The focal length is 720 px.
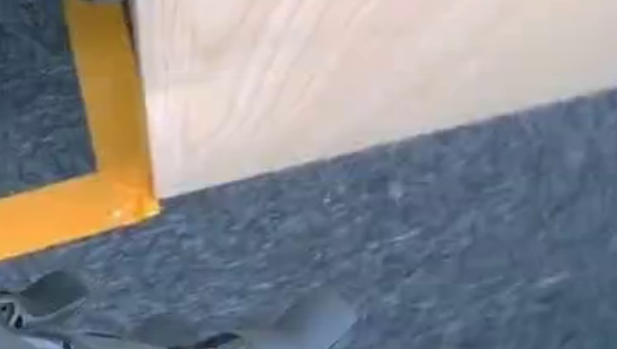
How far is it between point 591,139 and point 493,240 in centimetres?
16.6

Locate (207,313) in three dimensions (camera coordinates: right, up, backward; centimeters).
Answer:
(-10.8, -14.6, -75.4)

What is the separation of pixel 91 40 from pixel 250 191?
0.797 feet

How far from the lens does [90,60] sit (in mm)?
762

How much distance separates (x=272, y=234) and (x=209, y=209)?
7.2 centimetres

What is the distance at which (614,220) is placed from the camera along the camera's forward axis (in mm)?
866

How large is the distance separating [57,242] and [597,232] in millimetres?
588

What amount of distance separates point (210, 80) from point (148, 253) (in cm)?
45.9

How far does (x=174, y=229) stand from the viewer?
756 mm

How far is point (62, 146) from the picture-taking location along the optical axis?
0.74m

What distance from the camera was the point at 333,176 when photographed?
0.80m

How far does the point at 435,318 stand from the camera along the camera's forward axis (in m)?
0.81

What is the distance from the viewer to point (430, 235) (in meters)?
0.82

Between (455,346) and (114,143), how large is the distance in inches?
16.57

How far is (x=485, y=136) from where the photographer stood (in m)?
0.85

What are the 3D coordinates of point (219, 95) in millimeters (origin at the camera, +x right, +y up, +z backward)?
(-46, 40, -359)

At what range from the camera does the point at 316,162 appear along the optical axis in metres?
0.80

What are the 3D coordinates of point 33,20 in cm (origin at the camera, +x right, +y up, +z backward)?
(-30.5, 17.2, -75.1)
